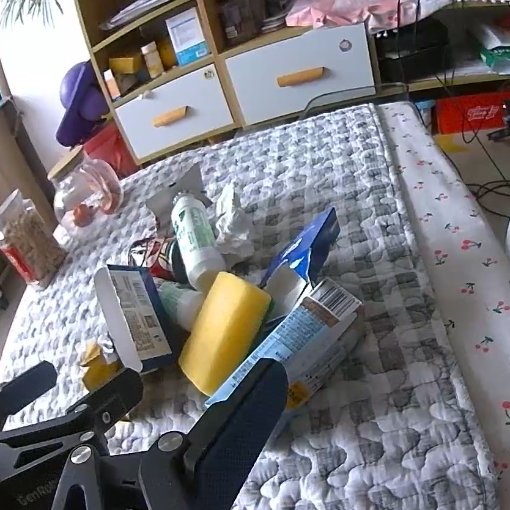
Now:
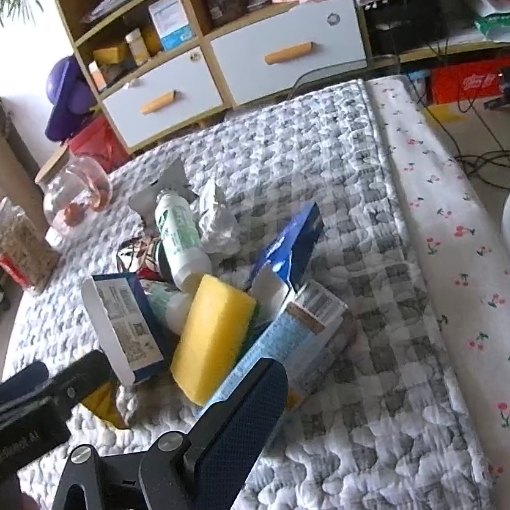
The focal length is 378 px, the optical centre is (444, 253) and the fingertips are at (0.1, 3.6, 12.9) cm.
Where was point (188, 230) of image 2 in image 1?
[204, 231]
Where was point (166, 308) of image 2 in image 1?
[177, 304]
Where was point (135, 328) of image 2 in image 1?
[145, 320]
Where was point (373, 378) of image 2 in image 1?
[382, 376]
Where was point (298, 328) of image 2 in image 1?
[314, 320]
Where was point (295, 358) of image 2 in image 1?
[308, 348]
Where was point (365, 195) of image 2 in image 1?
[377, 209]
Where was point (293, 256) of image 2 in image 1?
[312, 253]
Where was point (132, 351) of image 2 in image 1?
[141, 340]
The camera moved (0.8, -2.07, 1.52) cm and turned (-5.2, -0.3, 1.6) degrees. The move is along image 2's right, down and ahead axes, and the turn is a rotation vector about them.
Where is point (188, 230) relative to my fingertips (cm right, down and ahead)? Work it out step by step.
In image 1: (204, 231)
Lens distortion: large, but it has little effect on this depth
Corrected for the turn = (204, 231) rotated by (5.2, 0.3, -1.6) degrees = (204, 203)
Shift in y = 203 - 230 = -27 px
Pixels from centre = 203 - 253 = -50 px
Depth = (focal length · move down - pixels from centre · move ahead) / shift = (378 · (-2.07) - (-50) · 1.52) / (-27) = (-782.46 - (-76)) / (-27) = -706.46 / (-27) = 26.2 cm
Right of the camera ≈ -21.5 cm
Down from the camera ≈ -1.9 cm
Offset = (right, down, depth) - fingertips = (-21.5, -1.9, 26.2) - (0.1, 3.6, 12.9) = (-21.6, -5.5, 13.3) cm
Would the fingertips close on that exact spot? no
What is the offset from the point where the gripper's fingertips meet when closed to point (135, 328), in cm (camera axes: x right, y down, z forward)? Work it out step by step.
In image 1: (145, 320)
Lens distortion: too large to triangulate
Depth ≈ 22.2 cm
Right of the camera ≈ -24.7 cm
Down from the camera ≈ 6.0 cm
Offset = (right, down, depth) - fingertips = (-24.7, 6.0, 22.2) - (0.1, 3.6, 12.9) = (-24.8, 2.4, 9.3) cm
Would the fingertips close on that exact spot? no
